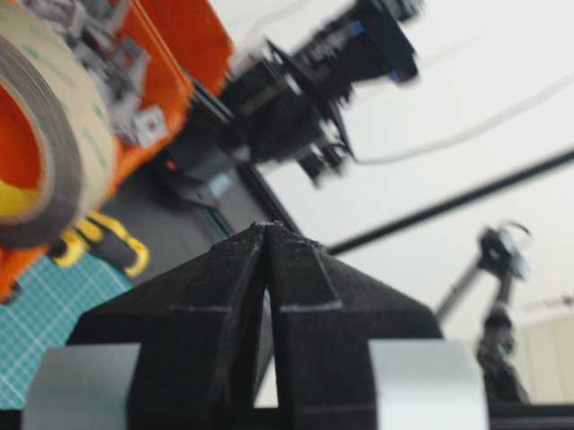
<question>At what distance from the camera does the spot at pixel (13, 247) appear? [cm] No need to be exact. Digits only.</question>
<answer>28</answer>
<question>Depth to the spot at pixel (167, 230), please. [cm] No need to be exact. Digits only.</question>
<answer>77</answer>
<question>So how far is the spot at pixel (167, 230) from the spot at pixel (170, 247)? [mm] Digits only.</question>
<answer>24</answer>
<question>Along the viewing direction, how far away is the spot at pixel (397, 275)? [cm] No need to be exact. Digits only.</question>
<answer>228</answer>
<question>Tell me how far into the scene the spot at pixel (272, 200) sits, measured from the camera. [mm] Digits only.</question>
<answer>1013</answer>
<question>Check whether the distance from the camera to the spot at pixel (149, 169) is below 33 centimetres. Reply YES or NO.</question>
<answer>NO.</answer>
